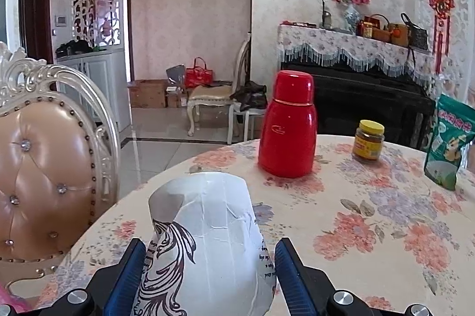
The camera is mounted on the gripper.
The estimated depth of the padded ornate chair from the camera is 49.0 centimetres.
Between the red thermos and the crushed white paper cup, the greater distance from the camera belongs to the red thermos.
The vector from the floral cloth at pixel (384, 283) to the yellow-lidded jar at pixel (368, 141) has a length of 44.8 centimetres.
The true width of the red thermos is 12.5 centimetres.
